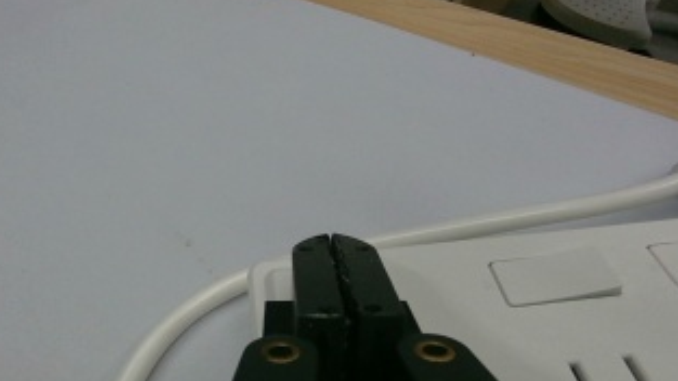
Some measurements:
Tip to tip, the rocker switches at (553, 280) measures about 2.9cm.
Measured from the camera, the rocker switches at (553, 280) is 11.6cm away.
